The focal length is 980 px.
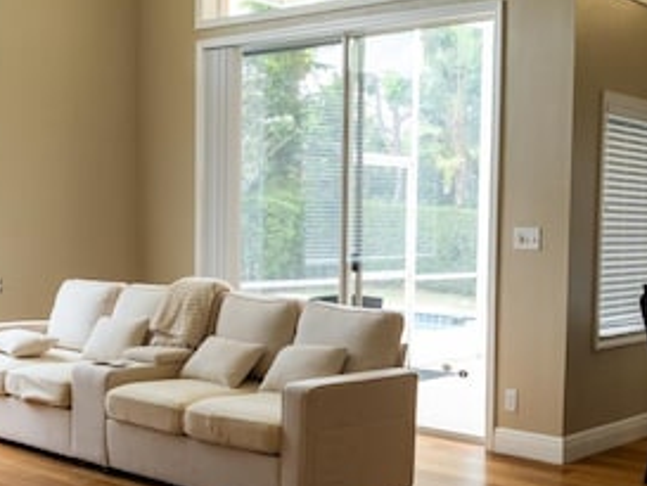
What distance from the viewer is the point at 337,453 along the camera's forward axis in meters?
4.10

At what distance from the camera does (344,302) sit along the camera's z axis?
20.4 ft

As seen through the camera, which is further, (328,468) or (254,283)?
(254,283)

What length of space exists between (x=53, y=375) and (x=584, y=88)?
3125 millimetres

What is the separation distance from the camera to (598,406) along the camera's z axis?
5.33 meters

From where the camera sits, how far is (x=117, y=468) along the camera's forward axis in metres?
4.93

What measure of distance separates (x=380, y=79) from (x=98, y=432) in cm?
268

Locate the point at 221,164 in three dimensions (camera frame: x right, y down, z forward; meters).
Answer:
(-0.68, -0.53, 6.94)

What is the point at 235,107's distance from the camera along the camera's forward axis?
685cm

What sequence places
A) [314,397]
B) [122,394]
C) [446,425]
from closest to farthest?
1. [314,397]
2. [122,394]
3. [446,425]

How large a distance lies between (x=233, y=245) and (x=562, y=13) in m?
2.88

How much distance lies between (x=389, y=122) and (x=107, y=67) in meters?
2.24

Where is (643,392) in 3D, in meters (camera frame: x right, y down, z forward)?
(1.93, 0.90, 5.71)

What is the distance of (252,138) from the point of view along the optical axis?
6.79 metres

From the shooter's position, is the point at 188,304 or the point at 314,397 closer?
the point at 314,397

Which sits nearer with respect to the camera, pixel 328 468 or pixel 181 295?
pixel 328 468

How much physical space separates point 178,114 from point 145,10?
2.79 ft

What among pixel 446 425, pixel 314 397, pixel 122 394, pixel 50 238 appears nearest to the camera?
pixel 314 397

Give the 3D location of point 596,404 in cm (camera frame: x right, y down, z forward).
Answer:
(152, 90, 531)

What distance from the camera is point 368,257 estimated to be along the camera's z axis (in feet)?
20.3

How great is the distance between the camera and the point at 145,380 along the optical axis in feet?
16.5

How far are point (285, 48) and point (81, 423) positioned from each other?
2.76 meters

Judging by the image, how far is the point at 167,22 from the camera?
284 inches
